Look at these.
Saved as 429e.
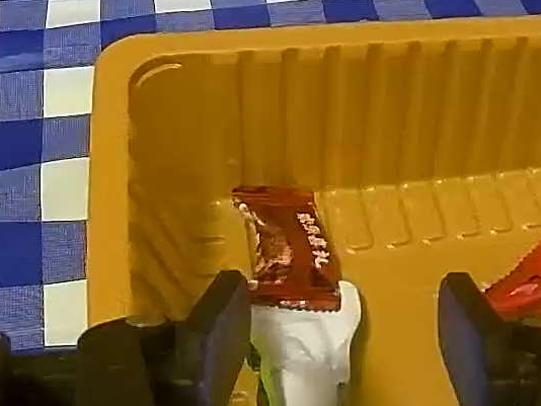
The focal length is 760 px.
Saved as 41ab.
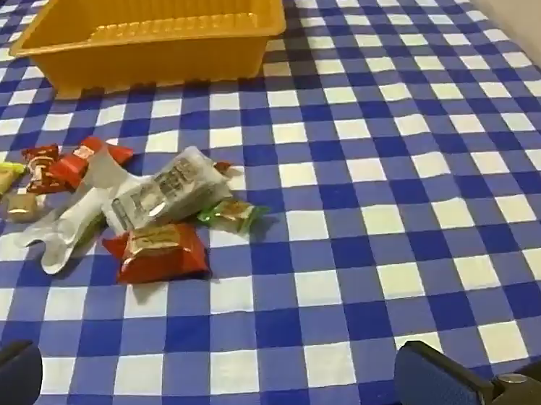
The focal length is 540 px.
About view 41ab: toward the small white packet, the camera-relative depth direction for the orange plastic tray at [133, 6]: closer
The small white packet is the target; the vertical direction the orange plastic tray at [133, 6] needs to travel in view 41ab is down.
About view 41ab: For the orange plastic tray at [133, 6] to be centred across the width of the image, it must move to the right.
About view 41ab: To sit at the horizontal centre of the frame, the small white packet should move right.
